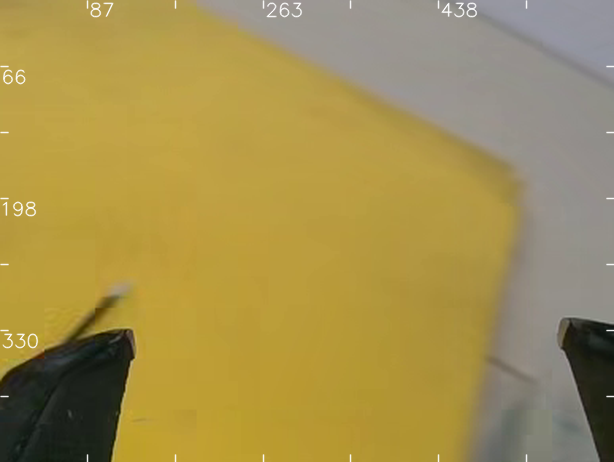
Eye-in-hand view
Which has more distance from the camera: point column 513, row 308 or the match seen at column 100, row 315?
point column 513, row 308
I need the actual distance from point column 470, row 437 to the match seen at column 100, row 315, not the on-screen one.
approx. 0.154 metres
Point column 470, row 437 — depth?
approx. 0.246 metres
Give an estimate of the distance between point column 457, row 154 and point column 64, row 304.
approx. 0.252 metres
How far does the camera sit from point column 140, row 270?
approx. 0.247 metres
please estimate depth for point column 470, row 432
approx. 0.247 metres
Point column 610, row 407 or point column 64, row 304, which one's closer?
point column 610, row 407
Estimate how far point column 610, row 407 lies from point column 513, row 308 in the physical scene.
approx. 0.241 metres
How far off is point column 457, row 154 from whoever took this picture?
approx. 0.384 metres
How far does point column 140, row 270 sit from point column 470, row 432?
approx. 0.149 metres
